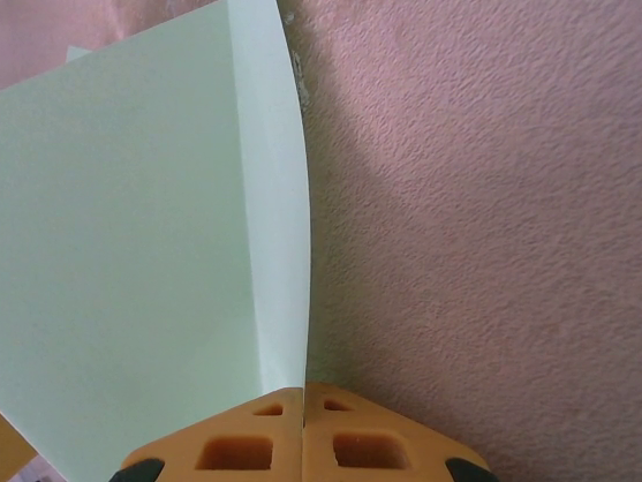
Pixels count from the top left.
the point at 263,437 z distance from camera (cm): 7.1
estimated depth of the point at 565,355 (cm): 6.4
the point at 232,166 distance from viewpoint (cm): 10.0
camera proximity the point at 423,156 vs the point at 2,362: point at 423,156
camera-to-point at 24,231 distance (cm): 9.5
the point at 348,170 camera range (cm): 8.3
